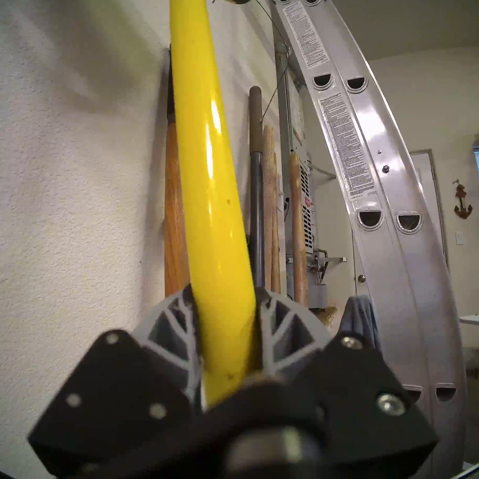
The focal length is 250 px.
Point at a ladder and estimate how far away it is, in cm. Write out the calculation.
Position in the image: (394, 236)
Edges: (351, 224), (424, 202)
Span in pixels = √((424 - 351)² + (224 - 202)²) = 76 px
Real span ≈ 13.3 cm
Depth = focal length · real span / span in pixels = 250 · 13.3 / 76 = 43.8 cm
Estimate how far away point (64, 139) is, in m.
0.249
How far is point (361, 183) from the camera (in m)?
0.444
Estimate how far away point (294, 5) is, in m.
0.572
